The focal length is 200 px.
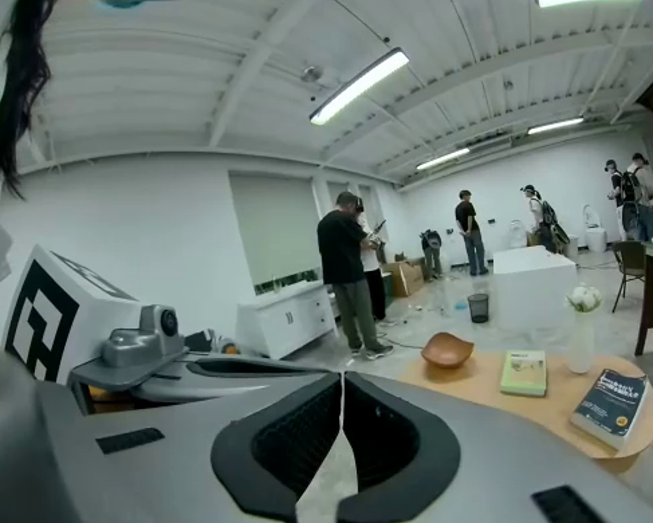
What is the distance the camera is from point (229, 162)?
2.440 meters

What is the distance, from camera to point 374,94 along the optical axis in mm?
2084

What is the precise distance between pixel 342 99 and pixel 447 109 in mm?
2021

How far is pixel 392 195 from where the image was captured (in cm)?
513.7

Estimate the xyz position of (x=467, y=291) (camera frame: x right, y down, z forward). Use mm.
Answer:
(2277, 466, 2822)

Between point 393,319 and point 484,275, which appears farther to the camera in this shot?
point 484,275

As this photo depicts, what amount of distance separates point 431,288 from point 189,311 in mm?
3895

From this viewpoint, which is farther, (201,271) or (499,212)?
(499,212)

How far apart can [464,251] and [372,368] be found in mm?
4510

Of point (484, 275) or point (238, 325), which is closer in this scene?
point (238, 325)

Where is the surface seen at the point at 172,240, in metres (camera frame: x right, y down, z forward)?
(-1.651, -0.242, 1.910)

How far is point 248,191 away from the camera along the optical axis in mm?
2719

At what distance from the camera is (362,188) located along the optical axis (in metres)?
4.496

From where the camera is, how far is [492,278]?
303.0 centimetres

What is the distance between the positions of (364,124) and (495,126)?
242.3 centimetres

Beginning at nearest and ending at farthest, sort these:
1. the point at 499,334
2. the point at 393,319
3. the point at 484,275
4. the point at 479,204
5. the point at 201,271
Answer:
the point at 499,334 < the point at 201,271 < the point at 393,319 < the point at 484,275 < the point at 479,204

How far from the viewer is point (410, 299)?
10.840ft

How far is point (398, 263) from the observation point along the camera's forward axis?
3.554 metres

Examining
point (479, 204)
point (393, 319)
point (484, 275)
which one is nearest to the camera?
point (393, 319)

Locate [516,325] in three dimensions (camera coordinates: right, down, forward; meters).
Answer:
(1.719, 0.556, 1.334)

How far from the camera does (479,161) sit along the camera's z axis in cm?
364.0

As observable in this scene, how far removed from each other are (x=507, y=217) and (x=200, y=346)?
6.079m

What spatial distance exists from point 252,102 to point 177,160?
108.6cm
